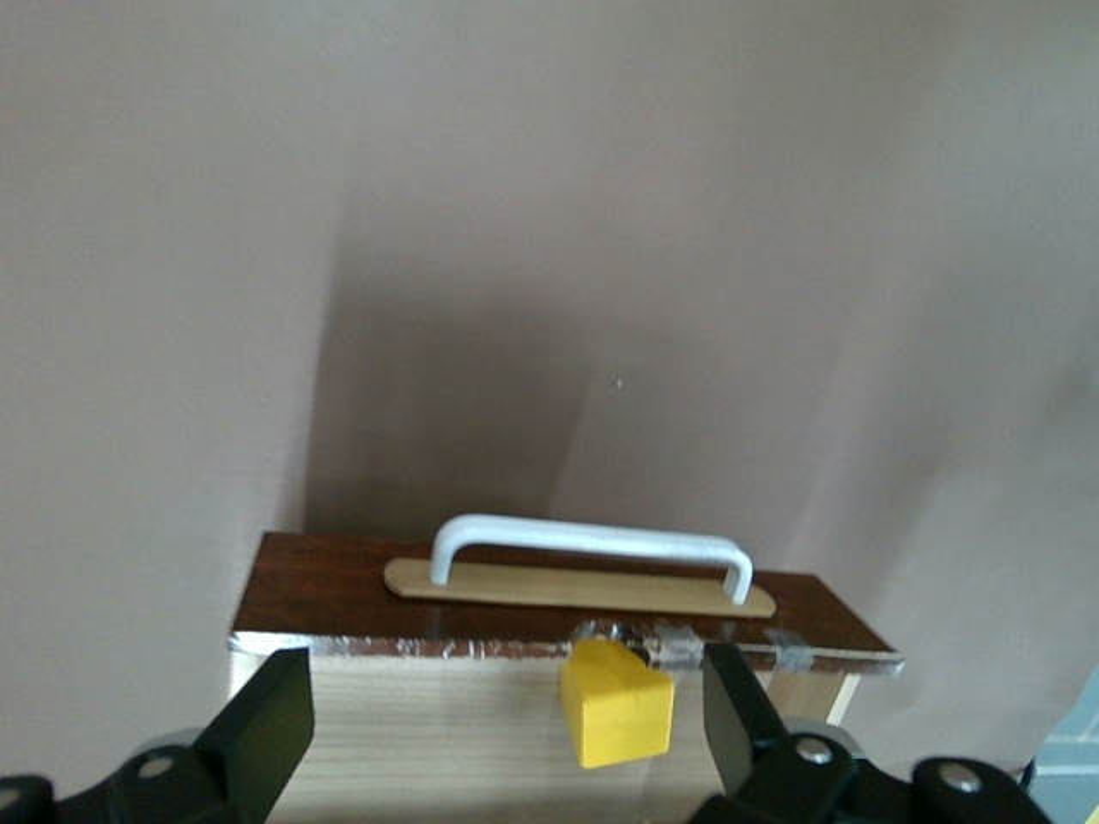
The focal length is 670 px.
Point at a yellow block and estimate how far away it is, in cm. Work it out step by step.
Location: (615, 702)
Opposite edges: (564, 708), (673, 688)
Apparent size = √((673 - 564)² + (708 - 688)²) = 111 px
True size ≈ 5.8 cm
Depth = focal length · true size / apparent size = 670 · 5.8 / 111 = 35.0 cm
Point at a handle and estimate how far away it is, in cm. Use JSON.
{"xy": [502, 531], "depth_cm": 30.3}
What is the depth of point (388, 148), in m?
0.360
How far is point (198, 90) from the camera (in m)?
0.331
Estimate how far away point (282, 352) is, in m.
0.393
